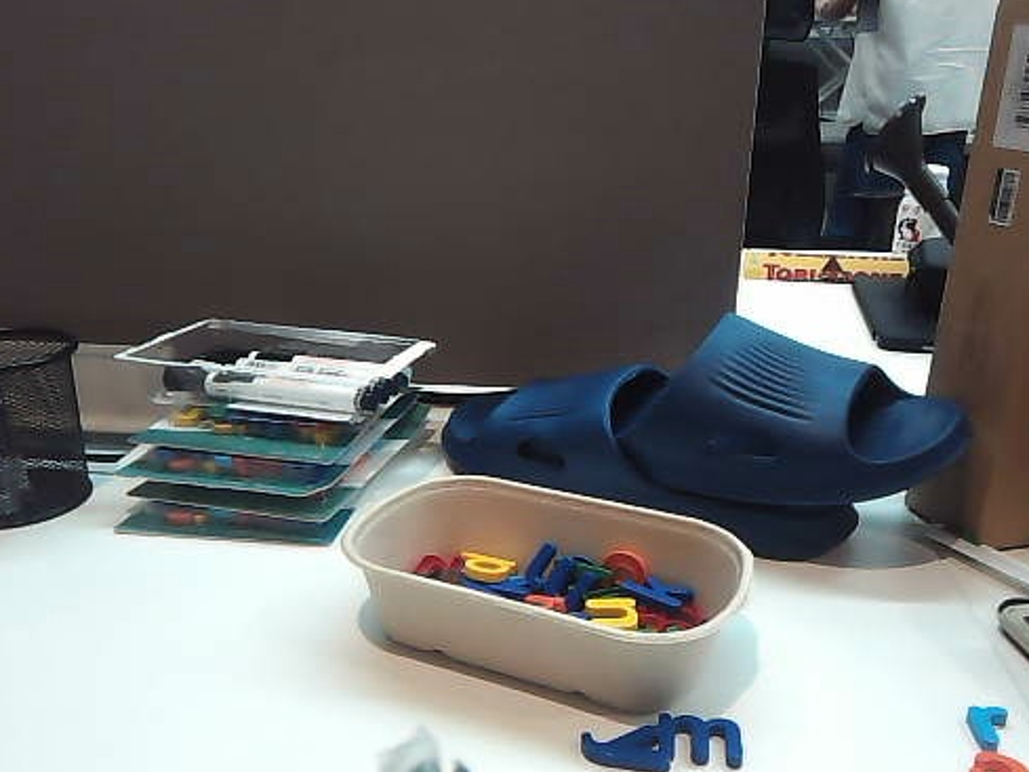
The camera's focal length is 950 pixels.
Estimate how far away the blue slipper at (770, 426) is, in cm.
50.4
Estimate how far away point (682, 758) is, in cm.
38.3
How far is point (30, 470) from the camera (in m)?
0.573
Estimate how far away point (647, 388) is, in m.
0.610
